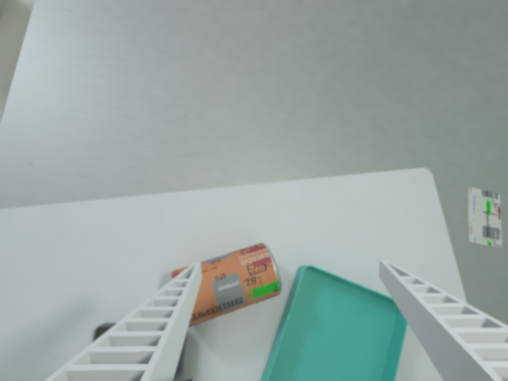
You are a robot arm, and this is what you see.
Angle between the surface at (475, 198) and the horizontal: 0°
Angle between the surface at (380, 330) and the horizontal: 0°
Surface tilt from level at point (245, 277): 2°
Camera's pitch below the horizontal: 74°
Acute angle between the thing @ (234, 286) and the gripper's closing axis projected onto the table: 17°
